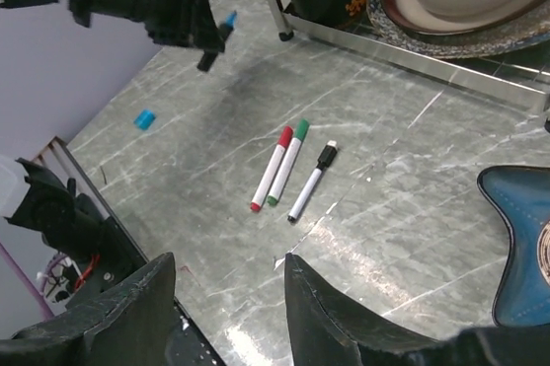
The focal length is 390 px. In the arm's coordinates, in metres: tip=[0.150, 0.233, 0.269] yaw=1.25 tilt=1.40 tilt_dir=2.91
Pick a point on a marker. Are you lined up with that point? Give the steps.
Marker: pixel (285, 138)
Spot straight below the gripper: (362, 361)
Gap right in the picture ≈ -0.058 m
Gap up in the picture ≈ 0.277 m
Picture right, in the arm's axes = (cos(yaw), sin(yaw)) = (cos(1.25), sin(1.25)) = (0.315, 0.949)
Picture up, in the arm's axes = (-sin(yaw), cos(yaw)) = (-0.949, 0.315)
Move = gap right × picture right + gap up × picture up = -0.058 × (0.315, 0.949) + 0.277 × (-0.949, 0.315) = (-0.281, 0.032) m
Goal = tip + move = (0.150, 0.233) + (-0.281, 0.032) = (-0.131, 0.265) m
Distance to move = √((-0.281)² + 0.032²) = 0.283 m
Lined up (within 0.02 m)? 0.283 ≥ 0.02, so no
